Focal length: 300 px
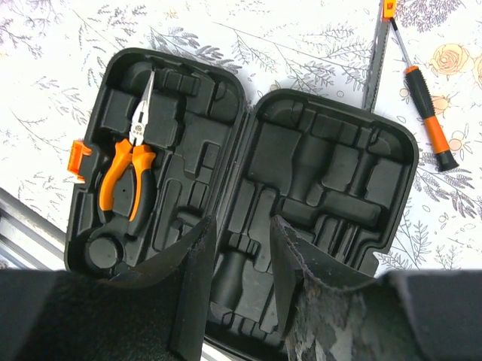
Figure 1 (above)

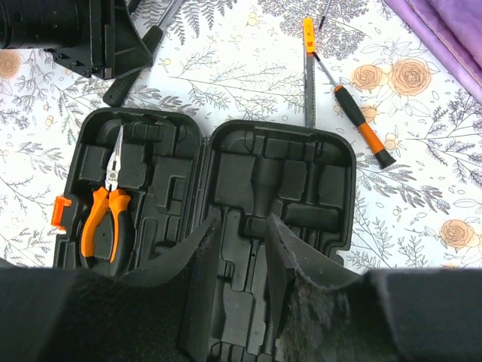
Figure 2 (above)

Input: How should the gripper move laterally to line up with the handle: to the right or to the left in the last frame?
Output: Left.
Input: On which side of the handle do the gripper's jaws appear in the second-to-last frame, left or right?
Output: Right.
